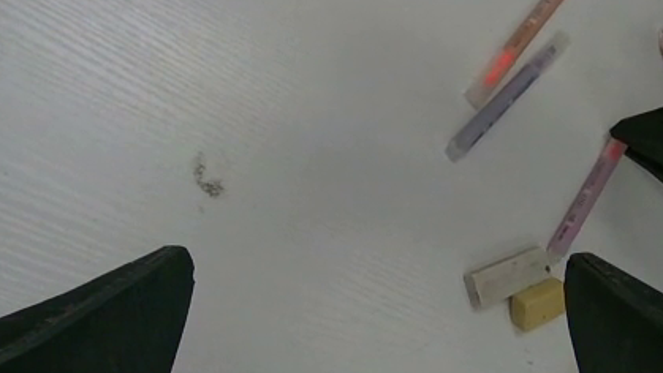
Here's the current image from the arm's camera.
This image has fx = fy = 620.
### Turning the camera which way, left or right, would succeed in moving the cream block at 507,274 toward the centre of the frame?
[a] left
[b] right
[b]

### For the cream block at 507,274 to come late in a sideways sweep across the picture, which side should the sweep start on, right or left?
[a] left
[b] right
[a]

